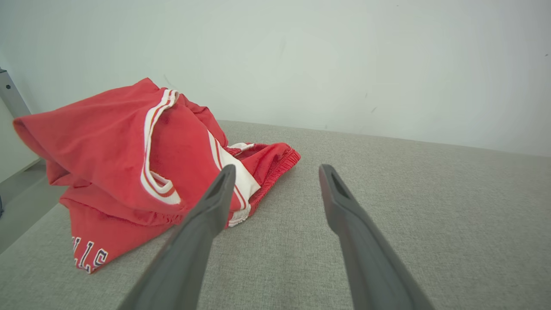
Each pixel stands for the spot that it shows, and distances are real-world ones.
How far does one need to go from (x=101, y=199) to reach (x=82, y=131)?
6.1 cm

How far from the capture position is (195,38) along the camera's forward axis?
51.3 cm

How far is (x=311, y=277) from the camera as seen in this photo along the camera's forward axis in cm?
17.3

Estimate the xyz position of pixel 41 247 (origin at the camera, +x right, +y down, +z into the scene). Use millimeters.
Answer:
(-225, 99, 193)

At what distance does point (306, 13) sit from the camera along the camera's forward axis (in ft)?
1.51

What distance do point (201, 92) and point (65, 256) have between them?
0.48 m

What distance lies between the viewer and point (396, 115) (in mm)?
563

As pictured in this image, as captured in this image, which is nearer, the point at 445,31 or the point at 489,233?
the point at 489,233

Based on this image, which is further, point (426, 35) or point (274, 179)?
point (426, 35)

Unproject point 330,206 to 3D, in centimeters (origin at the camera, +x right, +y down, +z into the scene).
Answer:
(2.4, 2.4, 8.6)

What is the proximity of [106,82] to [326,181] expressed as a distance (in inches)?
29.24

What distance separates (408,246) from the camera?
195 mm

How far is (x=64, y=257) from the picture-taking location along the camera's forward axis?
0.18m

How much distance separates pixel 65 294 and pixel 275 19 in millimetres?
546

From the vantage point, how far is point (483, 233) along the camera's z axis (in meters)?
0.21

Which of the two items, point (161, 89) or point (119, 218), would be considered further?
point (161, 89)

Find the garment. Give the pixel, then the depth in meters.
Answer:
(129, 172), 0.165 meters

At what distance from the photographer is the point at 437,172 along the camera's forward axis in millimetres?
297
